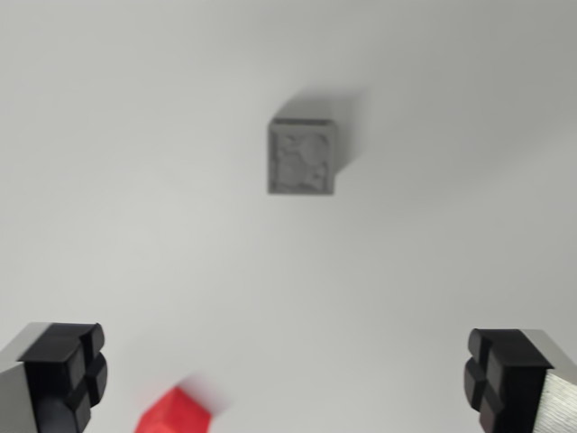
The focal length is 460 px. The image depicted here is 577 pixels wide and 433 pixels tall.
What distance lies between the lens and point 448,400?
48.2cm

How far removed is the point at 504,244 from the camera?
1.412 feet

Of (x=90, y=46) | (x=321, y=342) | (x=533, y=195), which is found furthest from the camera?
(x=321, y=342)

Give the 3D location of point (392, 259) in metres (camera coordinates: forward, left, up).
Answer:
(0.436, -0.092, -0.039)

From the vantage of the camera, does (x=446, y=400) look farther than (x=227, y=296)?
Yes

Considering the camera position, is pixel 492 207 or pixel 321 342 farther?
pixel 321 342

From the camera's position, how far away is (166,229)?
430 mm

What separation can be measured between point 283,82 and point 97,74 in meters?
0.16

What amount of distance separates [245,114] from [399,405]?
33.8 centimetres

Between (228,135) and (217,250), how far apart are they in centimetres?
10.9

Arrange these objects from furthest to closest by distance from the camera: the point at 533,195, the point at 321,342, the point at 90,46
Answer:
1. the point at 321,342
2. the point at 533,195
3. the point at 90,46

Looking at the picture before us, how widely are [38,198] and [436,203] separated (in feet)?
1.20

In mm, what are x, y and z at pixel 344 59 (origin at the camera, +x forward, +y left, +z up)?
(384, -41, 133)

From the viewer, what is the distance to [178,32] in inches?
14.96

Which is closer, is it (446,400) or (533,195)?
(533,195)

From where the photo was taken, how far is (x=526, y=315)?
0.45m

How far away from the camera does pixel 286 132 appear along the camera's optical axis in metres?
0.35

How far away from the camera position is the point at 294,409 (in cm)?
48.8

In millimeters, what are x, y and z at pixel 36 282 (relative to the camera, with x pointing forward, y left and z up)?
(448, 253, -63)

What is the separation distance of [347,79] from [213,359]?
0.30 metres

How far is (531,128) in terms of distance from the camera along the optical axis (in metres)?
0.40

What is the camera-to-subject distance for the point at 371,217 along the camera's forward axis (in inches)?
16.68

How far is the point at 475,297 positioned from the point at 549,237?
87mm
